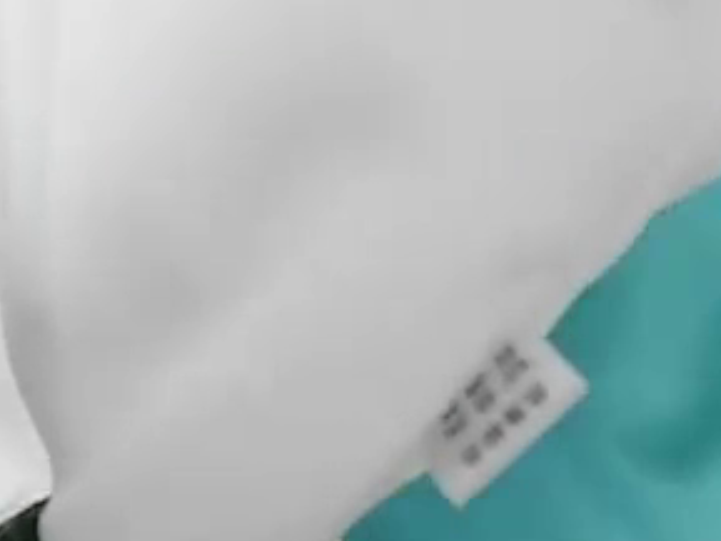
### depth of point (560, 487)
8.8 inches.

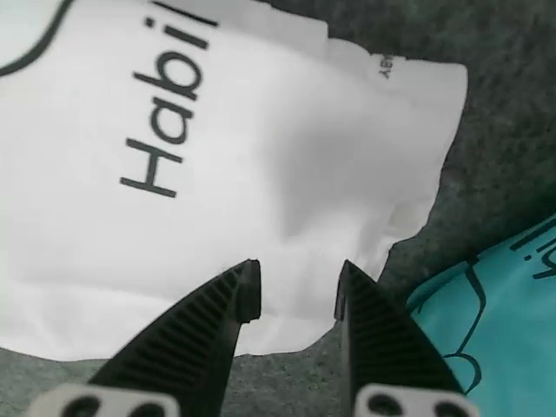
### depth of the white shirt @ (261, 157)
5.3 inches.

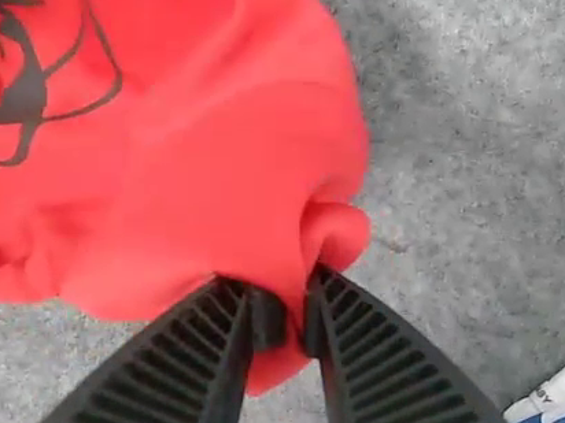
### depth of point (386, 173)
9.8 inches.

